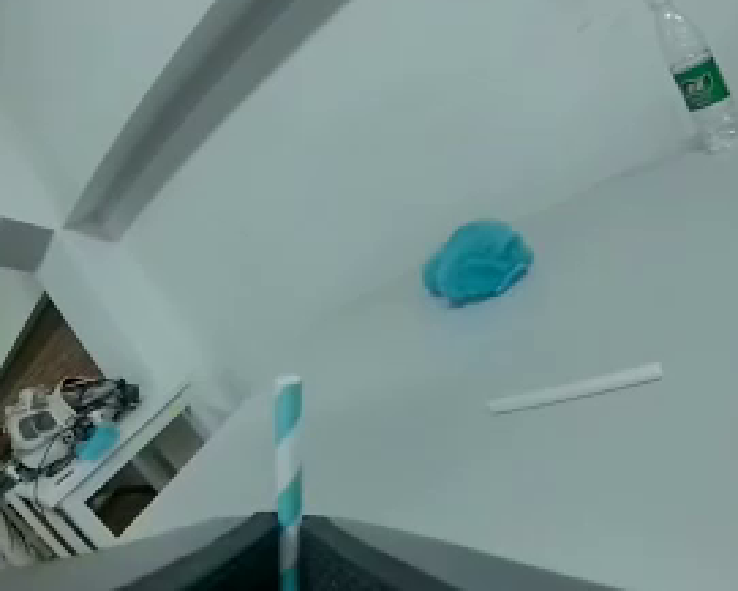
What's the distance to the teal-and-white striped straw from the camera position, in inches? Around 3.8 inches.
Camera-to-surface at (559, 159) range, in inches? Estimated at 32.1 inches.
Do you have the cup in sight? Nope
Identify the one closer to the camera: the surface at (91, 415) or the surface at (121, 241). The surface at (91, 415) is the nearer one.
